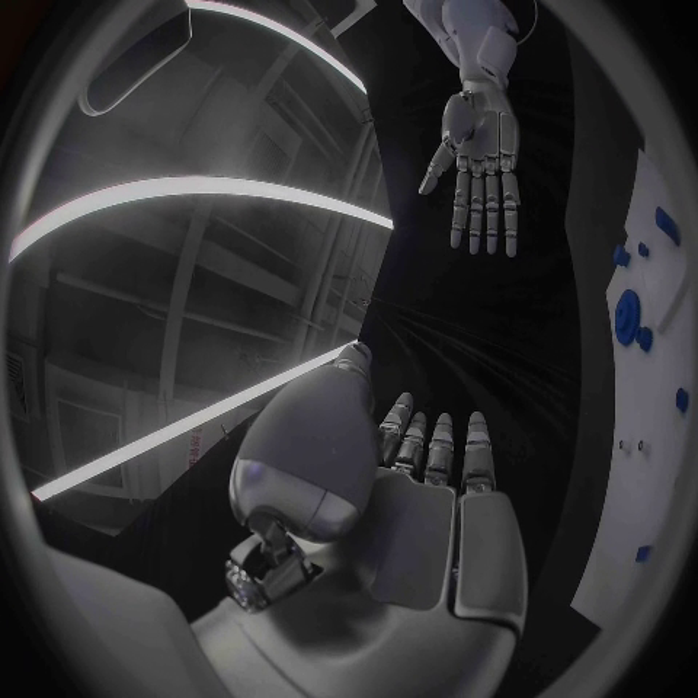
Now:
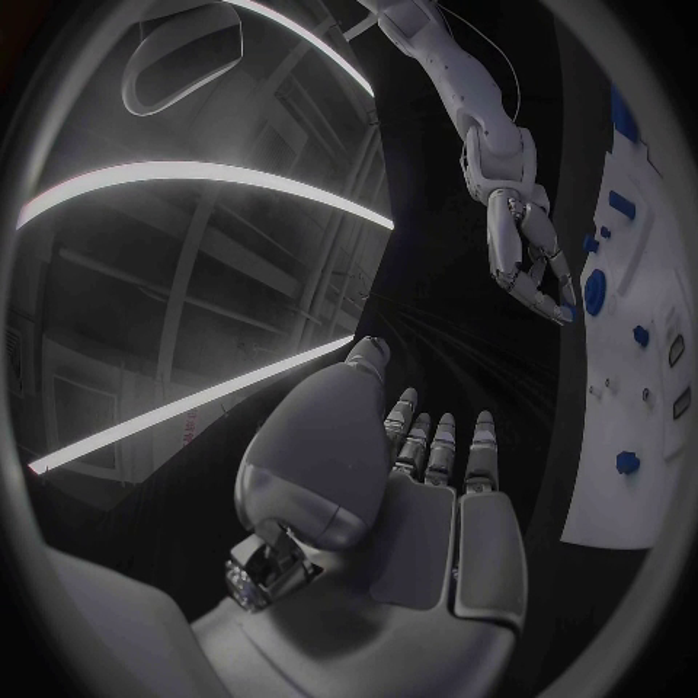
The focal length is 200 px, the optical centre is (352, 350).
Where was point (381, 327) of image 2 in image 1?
[382, 332]
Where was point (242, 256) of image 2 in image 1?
[240, 267]
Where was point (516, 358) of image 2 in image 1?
[528, 361]
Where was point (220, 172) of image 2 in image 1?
[211, 184]
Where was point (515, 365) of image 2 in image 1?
[526, 369]
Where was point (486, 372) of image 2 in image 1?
[496, 378]
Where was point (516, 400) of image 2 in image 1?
[529, 406]
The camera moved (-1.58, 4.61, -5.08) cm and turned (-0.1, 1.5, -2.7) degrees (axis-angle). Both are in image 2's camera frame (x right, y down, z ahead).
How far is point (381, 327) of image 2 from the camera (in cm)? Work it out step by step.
Same point in image 1: (382, 332)
Lens distortion: small
Corrected for the turn = (382, 332) rotated by (0.1, -1.5, 2.7) degrees = (377, 333)
Disparity in y = 333 − 327 = 6 px, too small to triangulate
Depth by eye ≈ 146.1 cm
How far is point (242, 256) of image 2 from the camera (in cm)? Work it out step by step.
Same point in image 1: (240, 267)
Lens distortion: too large to triangulate
Depth by eye ≈ 190.4 cm
